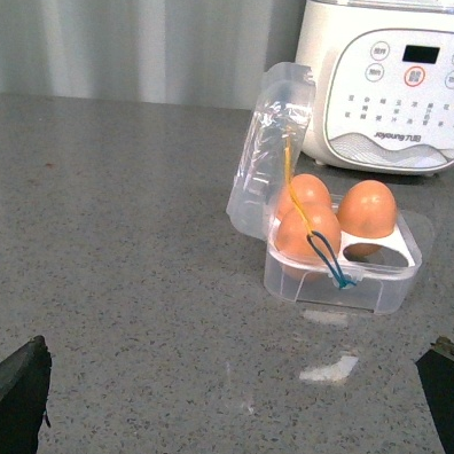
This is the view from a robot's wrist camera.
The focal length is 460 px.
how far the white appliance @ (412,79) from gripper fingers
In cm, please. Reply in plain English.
Approximately 44.5 centimetres.
